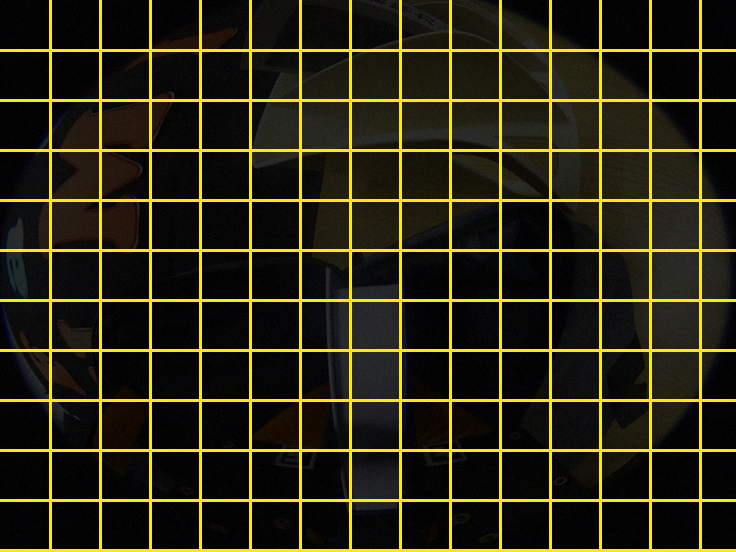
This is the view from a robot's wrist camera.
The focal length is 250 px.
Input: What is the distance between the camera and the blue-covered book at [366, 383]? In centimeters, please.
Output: 10.0 centimeters.
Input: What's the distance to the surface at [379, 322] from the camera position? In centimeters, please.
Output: 10.5 centimeters.
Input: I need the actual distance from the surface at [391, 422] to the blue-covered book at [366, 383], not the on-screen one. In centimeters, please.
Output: 2.6 centimeters.
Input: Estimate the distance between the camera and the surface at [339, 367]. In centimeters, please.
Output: 10.2 centimeters.
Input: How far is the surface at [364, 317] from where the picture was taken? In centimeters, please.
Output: 10.6 centimeters.
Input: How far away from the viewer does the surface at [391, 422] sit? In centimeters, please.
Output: 9.6 centimeters.
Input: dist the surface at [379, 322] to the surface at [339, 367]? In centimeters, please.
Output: 3.0 centimeters.
